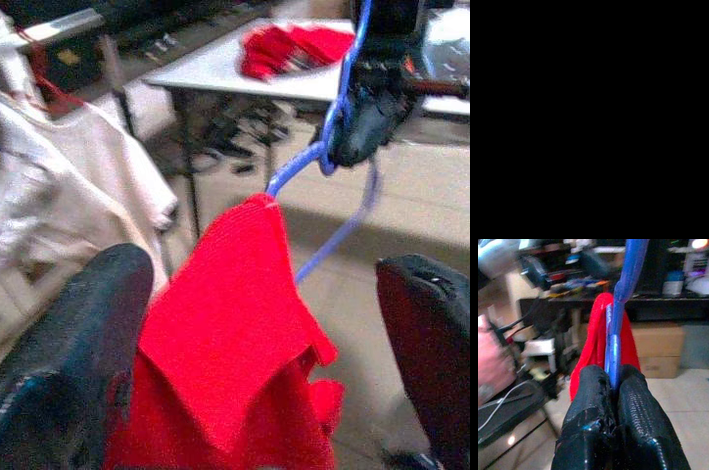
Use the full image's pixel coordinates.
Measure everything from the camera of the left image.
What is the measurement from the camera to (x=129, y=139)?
0.69 metres

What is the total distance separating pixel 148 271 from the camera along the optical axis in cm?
9.6

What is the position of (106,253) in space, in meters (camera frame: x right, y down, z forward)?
(-0.031, 0.004, 0.094)

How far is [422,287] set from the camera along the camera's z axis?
80 millimetres

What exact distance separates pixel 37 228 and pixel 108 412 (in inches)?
24.42

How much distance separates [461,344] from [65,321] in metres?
0.07

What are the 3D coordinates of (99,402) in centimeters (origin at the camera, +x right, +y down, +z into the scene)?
(-2.2, 2.7, 6.4)

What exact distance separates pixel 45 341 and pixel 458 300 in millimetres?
70

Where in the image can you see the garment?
(225, 332)

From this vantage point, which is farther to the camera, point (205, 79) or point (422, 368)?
point (205, 79)

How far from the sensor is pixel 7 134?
1.950ft

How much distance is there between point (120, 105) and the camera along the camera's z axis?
0.84 meters

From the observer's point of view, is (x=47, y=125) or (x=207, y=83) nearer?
(x=47, y=125)

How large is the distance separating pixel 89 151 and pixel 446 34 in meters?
0.58

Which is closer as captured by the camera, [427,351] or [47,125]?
[427,351]

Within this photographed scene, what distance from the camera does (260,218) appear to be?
12.8cm

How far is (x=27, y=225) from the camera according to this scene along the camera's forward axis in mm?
598

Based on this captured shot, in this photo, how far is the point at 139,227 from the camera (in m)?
0.75
